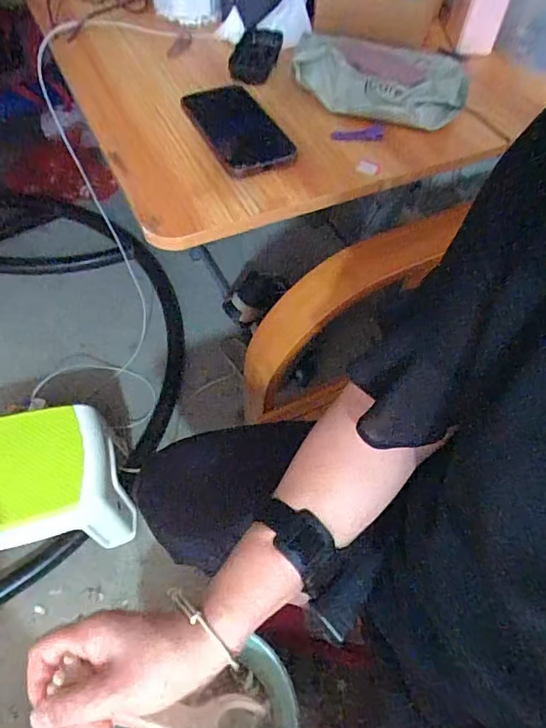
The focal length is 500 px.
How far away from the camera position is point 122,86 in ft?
2.030

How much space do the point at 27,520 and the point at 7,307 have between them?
28.70 inches

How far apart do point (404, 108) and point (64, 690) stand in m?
0.611

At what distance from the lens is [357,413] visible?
38.3 cm

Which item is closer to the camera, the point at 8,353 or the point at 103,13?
the point at 103,13

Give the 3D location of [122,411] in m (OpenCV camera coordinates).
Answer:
(-0.340, 0.108, 1.127)

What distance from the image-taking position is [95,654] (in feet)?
1.040

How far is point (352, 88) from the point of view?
1.893ft

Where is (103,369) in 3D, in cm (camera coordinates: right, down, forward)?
(-39.1, 1.4, 114.4)

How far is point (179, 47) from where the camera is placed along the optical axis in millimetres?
686

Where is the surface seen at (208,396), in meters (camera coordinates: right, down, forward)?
(-0.147, 0.075, 1.137)

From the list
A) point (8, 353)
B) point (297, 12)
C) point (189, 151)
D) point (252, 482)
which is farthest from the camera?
point (8, 353)

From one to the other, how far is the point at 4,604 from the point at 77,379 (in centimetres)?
45.6

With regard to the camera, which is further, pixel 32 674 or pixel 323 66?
pixel 323 66

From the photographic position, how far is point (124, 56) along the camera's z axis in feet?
2.170

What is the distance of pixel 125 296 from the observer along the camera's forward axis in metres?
1.368

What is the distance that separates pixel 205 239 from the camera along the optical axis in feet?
1.573

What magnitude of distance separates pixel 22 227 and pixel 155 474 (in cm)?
110.0

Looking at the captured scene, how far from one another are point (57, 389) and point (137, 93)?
0.682m

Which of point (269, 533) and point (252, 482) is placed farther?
point (252, 482)

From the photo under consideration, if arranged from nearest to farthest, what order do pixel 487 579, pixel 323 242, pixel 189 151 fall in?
pixel 487 579 → pixel 189 151 → pixel 323 242

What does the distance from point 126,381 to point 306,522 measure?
2.866 feet

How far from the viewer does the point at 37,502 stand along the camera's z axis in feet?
2.616
